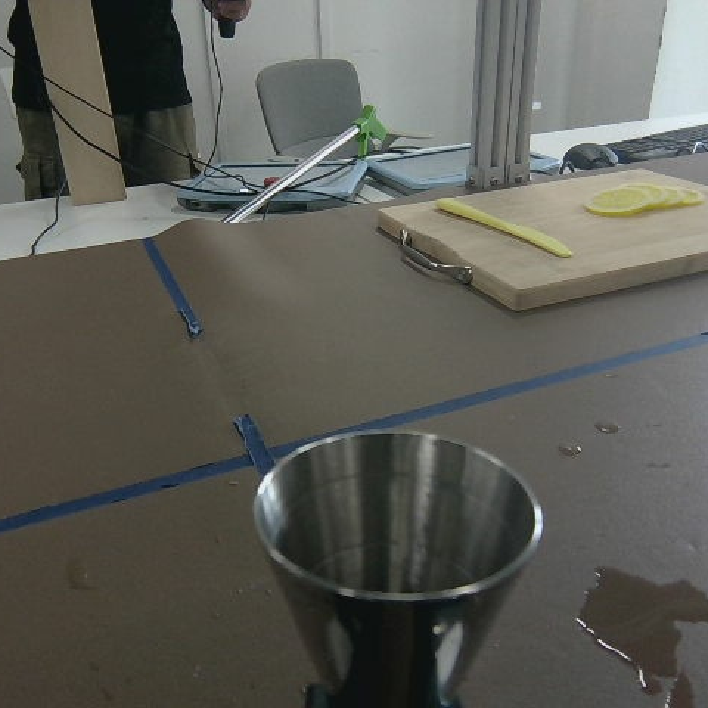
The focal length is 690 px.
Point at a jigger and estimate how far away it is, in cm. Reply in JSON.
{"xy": [398, 537], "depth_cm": 19.1}
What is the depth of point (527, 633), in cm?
24.5
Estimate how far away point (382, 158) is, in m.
1.291
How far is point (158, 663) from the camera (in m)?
0.241
